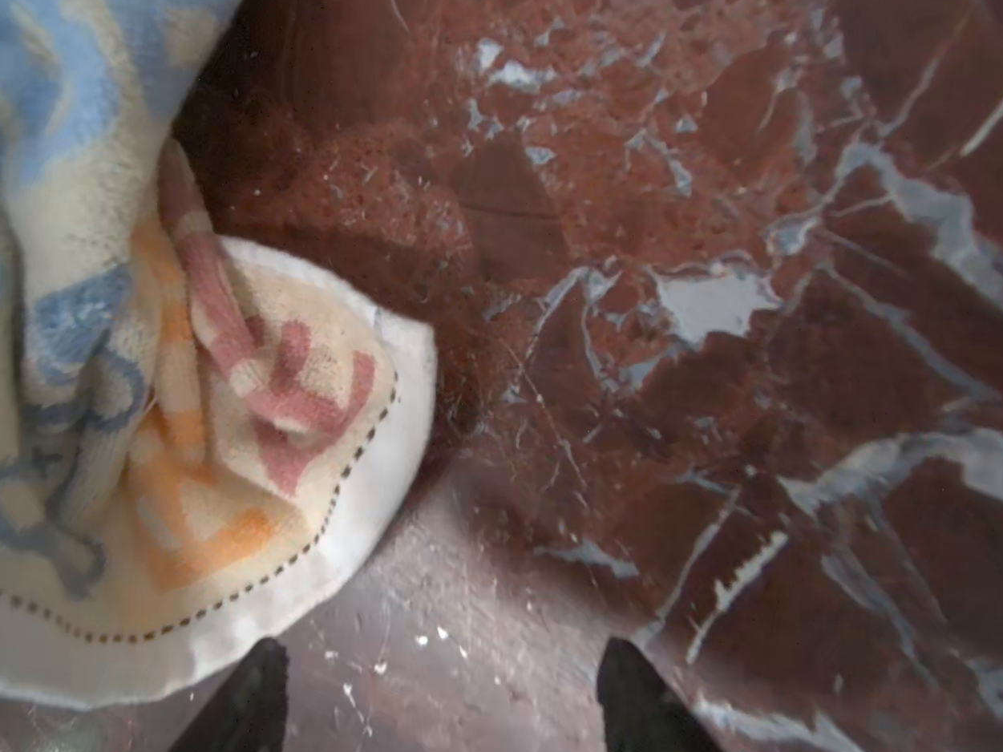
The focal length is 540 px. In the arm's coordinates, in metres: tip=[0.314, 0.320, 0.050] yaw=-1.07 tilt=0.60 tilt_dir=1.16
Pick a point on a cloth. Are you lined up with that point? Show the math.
Cloth: pixel (89, 418)
Spot straight below the gripper: (489, 580)
Error right in the image ~ -0.094 m
Error up in the image ~ 0.035 m
Image right, in the arm's axes = (cos(yaw), sin(yaw)) = (cos(-1.07), sin(-1.07)) = (0.480, -0.877)
Image up, in the arm's axes = (-sin(yaw), cos(yaw)) = (0.877, 0.480)
Move = error right * image right + error up * image up = -0.094 * (0.480, -0.877) + 0.035 * (0.877, 0.480) = (-0.014, 0.099) m
Goal = tip + move = (0.314, 0.320) + (-0.014, 0.099) = (0.300, 0.419) m
Length of the move = sqrt((-0.014)**2 + 0.099**2) = 0.100 m
Lined up (within 0.02 m)? 0.100 >= 0.02, so no
